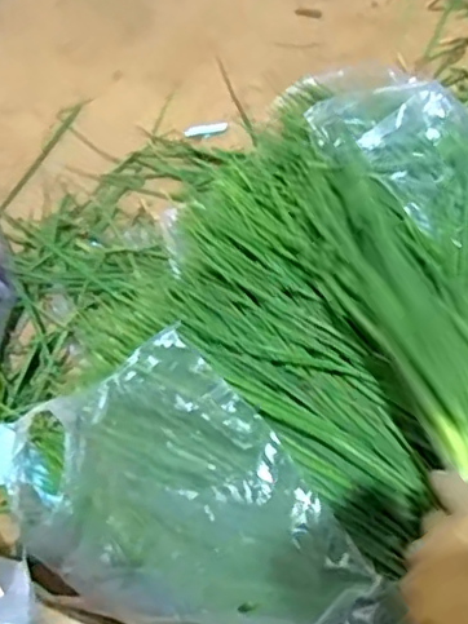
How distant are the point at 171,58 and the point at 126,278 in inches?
17.18

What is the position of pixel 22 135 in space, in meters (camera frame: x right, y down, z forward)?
(-0.310, -0.263, 1.135)

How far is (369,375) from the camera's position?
0.641 metres

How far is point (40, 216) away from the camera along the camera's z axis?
1045 millimetres

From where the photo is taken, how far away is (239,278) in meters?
0.713

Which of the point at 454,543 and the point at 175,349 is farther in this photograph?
the point at 175,349

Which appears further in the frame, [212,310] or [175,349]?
[212,310]

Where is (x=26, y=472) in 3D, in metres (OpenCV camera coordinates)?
(-0.220, 0.173, 0.802)

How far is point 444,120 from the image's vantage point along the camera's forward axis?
2.259 feet

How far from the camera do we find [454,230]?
0.644 m

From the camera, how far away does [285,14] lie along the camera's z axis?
120.0cm

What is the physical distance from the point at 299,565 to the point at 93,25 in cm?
100.4

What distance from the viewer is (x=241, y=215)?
73.8cm

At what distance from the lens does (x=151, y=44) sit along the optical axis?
1197 mm

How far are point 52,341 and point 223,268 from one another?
12.13 inches

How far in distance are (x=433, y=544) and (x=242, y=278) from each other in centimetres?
36.4

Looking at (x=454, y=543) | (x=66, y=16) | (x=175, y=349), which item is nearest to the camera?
(x=454, y=543)

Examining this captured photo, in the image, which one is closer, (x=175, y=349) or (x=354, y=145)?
(x=175, y=349)

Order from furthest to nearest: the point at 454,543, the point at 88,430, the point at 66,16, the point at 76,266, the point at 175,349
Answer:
1. the point at 66,16
2. the point at 76,266
3. the point at 88,430
4. the point at 175,349
5. the point at 454,543

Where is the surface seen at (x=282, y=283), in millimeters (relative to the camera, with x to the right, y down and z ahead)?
(48, -26, 693)

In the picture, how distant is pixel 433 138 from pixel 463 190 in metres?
0.064

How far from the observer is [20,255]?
1.013 metres

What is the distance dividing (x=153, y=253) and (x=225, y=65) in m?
0.383
